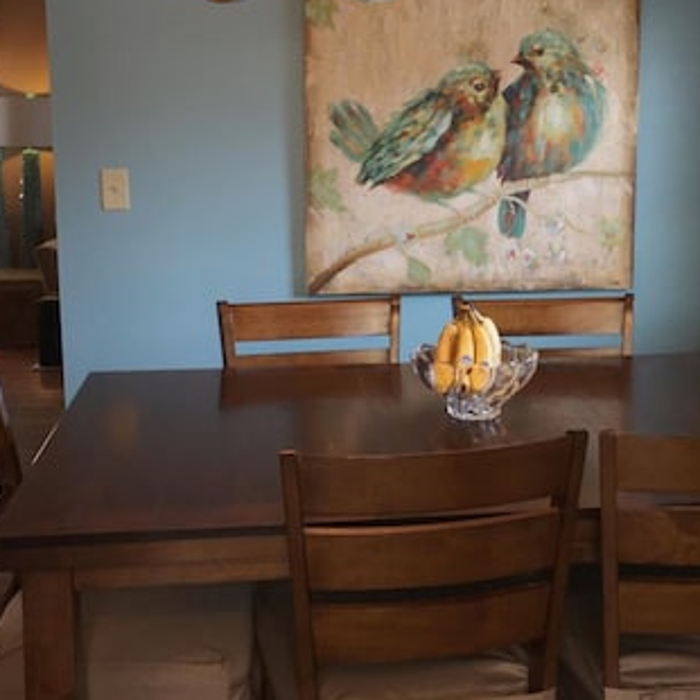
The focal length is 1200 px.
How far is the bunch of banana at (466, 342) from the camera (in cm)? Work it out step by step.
Edge pixels: (468, 303), (468, 390)
Actual size ≈ 16.2 cm
Apparent size = 390 - 303 = 87 px
Distance = focal length * actual size / apparent size = 1200 * 16.2 / 87 = 223.4 cm
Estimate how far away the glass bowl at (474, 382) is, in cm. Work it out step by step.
Edge pixels: (412, 365), (538, 362)
Actual size ≈ 23.9 cm
Apparent size = sqrt((538 - 412)^2 + (365 - 362)^2) = 126 px
Distance = focal length * actual size / apparent size = 1200 * 23.9 / 126 = 227.6 cm
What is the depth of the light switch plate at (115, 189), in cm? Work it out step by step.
Edge pixels: (115, 167), (115, 211)
Actual size ≈ 13.1 cm
Apparent size = 211 - 167 = 44 px
Distance = focal length * actual size / apparent size = 1200 * 13.1 / 44 = 357.3 cm
